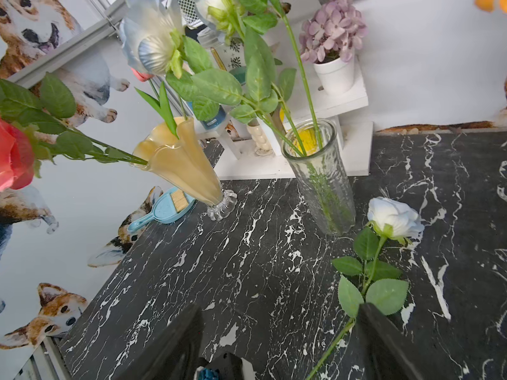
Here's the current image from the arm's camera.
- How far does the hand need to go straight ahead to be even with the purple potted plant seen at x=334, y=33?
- It's 30.3 cm.
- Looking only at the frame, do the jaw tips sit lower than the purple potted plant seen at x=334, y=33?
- Yes.
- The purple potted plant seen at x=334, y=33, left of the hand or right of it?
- The purple potted plant seen at x=334, y=33? right.
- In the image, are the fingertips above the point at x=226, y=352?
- Yes.
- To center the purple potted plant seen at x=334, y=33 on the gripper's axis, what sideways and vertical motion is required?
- It's 7.4 cm right and 14.2 cm up in the gripper's frame.
